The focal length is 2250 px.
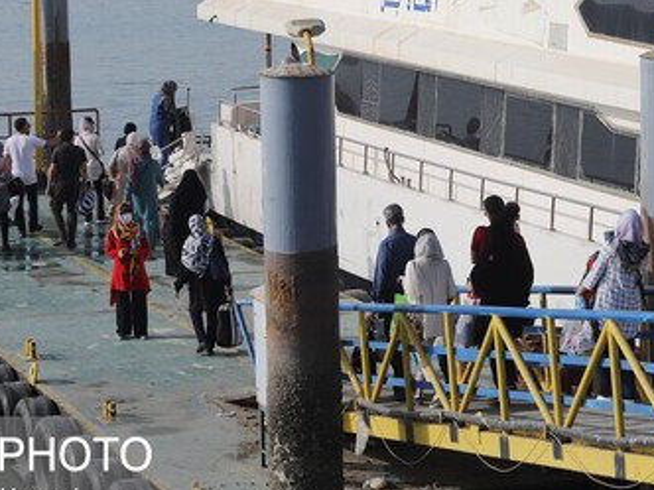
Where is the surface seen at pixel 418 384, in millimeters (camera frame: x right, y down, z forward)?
(607, 927, 14924)

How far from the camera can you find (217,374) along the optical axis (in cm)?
1722

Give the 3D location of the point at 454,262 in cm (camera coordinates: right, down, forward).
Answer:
(113, 16, 1996)

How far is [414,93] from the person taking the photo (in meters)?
21.0

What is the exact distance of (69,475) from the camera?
1617 centimetres

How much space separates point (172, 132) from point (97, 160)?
2.16 m

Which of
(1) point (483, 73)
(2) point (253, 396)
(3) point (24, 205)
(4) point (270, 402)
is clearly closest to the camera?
(4) point (270, 402)

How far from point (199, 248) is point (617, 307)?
15.0 ft

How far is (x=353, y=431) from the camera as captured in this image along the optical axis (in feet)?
48.6

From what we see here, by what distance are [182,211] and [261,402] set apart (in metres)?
4.35

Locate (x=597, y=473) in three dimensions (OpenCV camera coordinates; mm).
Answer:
(1578, 1332, 13085)

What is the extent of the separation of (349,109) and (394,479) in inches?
339

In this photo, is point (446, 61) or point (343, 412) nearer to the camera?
point (343, 412)

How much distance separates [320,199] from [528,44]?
670 centimetres

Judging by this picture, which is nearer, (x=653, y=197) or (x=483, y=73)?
(x=653, y=197)

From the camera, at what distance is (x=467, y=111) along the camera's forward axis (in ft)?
65.7

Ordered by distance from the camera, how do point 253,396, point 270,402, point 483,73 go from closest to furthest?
point 270,402
point 253,396
point 483,73

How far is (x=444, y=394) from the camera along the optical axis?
14098 mm

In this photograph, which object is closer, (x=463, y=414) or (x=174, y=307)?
(x=463, y=414)

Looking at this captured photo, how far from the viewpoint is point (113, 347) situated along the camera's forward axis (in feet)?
60.0

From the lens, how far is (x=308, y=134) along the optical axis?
42.0ft

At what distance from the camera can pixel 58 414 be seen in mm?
16944

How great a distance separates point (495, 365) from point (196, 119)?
28.5 metres
